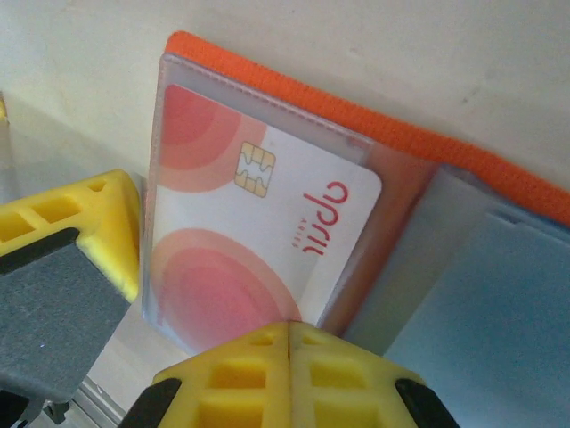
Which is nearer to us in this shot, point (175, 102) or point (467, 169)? Between point (175, 102) and point (467, 169), the one that comes first in depth is point (467, 169).
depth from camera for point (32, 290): From the look of it, point (32, 290) is 81 millimeters from the camera.
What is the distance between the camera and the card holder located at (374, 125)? The card holder located at (374, 125) sits 70 millimeters from the camera.
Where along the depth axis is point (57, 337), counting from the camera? The camera depth at point (57, 337) is 93 millimeters.
